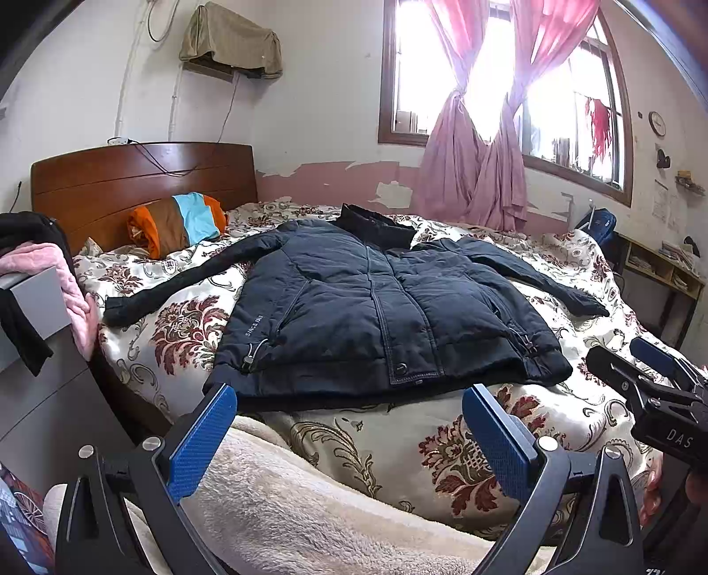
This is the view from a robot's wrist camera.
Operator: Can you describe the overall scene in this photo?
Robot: A dark puffy jacket is spread out on a bed with a floral cover in a bright bedroom. Pink curtains hang at a window behind the bed, and the wall below it has peeling paint. Black gripper jaws with blue pads reach in from the bottom of the view.
Operator: Say how far the jacket at pixel (376, 305) is from pixel (473, 512). (Unit: millimetres)
Robot: 303 mm
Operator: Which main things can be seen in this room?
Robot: Bed, dark jacket, headboard, pink curtains, window, wall clock, desk, gripper jaws
Operator: How far is pixel (482, 263) to pixel (443, 270) (millimetres)?
Robot: 101 mm
Operator: Between pixel (244, 214) and pixel (443, 270), which is further from where the shot was taken?
Robot: Pixel (244, 214)
Operator: which of pixel (473, 512) and the jacket at pixel (376, 305) does the camera see from farther away
Robot: The jacket at pixel (376, 305)
